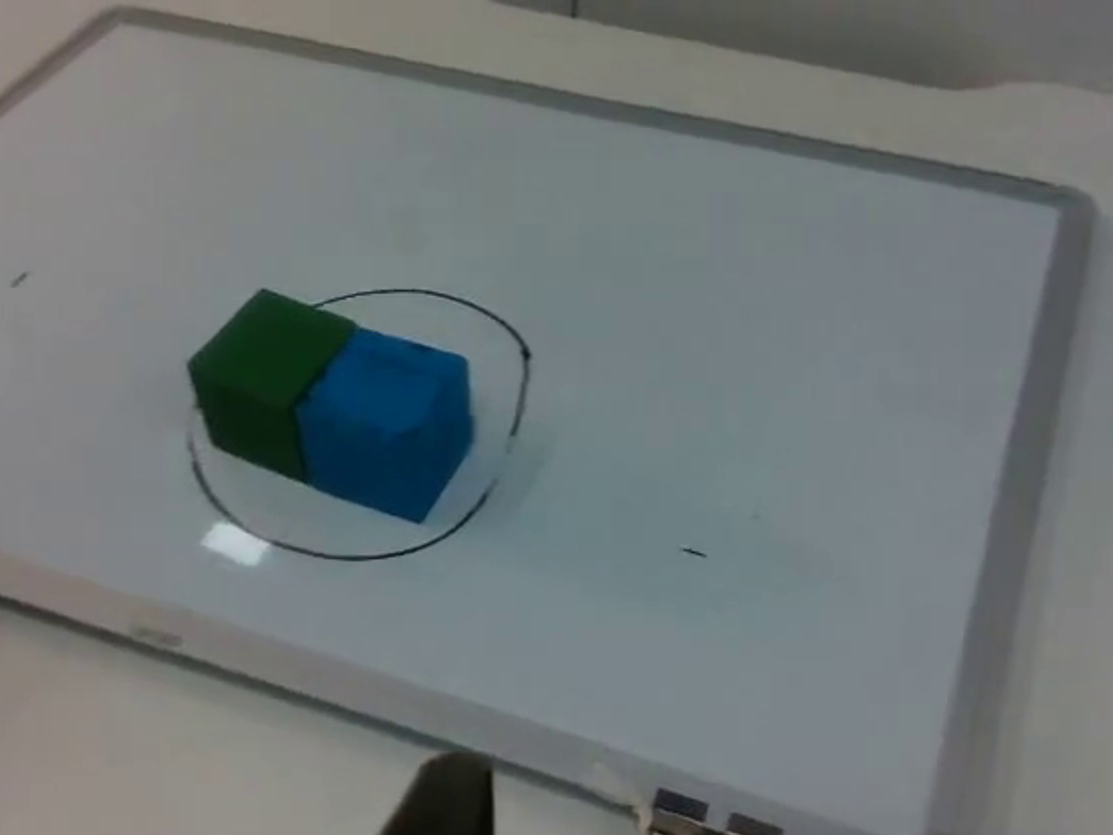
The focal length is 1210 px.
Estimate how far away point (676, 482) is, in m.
0.494
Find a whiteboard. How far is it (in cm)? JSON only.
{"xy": [718, 590], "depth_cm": 45.9}
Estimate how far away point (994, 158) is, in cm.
64.3
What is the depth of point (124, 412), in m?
0.529
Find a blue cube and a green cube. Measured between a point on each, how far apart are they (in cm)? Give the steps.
Blue cube: at (384, 418), depth ≈ 45.2 cm
Green cube: at (278, 344), depth ≈ 47.9 cm
Gap across the image ≈ 5.5 cm
Depth gap = 47.9 - 45.2 = 2.7 cm
Straight-line distance = sqrt(gap across the image^2 + depth gap^2) = sqrt(5.5^2 + 2.7^2) = 6.1 cm
